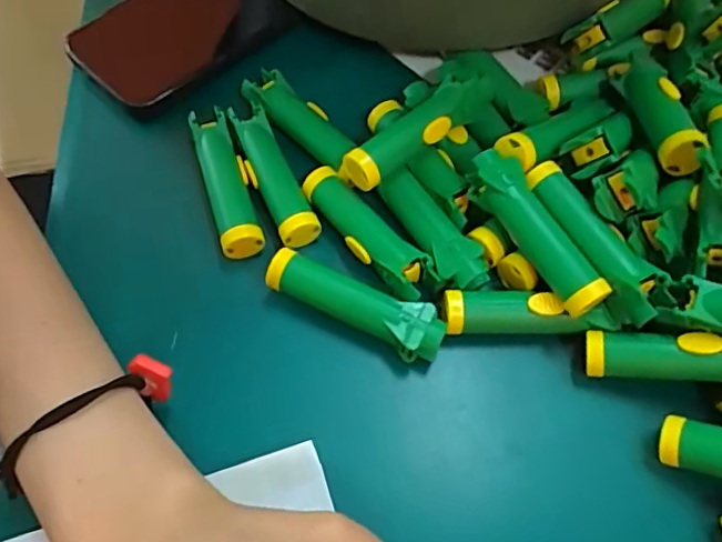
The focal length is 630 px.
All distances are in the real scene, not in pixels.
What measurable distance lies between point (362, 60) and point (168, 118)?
0.116 metres

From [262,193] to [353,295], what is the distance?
0.248ft

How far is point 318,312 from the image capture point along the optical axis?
11.12 inches

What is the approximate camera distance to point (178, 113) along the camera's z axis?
0.327 meters

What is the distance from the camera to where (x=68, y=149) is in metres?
0.347

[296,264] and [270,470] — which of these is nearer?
[270,470]

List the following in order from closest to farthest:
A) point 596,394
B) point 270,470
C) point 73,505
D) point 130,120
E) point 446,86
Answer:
point 73,505 → point 270,470 → point 596,394 → point 446,86 → point 130,120

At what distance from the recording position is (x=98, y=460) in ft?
0.684

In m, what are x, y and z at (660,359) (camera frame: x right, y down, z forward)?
(0.122, 0.036, 0.256)

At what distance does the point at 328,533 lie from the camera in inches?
7.28

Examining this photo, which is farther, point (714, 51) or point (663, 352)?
point (714, 51)

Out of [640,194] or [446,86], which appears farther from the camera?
[446,86]

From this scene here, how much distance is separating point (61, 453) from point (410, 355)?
0.455 ft

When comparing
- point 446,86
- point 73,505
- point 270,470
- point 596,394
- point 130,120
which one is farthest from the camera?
point 130,120

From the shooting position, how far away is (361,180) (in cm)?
28.7

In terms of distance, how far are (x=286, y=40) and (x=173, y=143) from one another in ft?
0.298

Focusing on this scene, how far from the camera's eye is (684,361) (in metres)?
0.252

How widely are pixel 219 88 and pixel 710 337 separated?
0.849 ft

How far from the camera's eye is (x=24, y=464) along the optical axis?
0.208 m

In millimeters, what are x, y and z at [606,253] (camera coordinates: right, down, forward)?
(102, -7, 259)

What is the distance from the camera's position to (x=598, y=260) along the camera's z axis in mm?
261

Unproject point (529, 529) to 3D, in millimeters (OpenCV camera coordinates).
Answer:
(70, 107, 261)

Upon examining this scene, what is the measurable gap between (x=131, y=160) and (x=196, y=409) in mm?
141
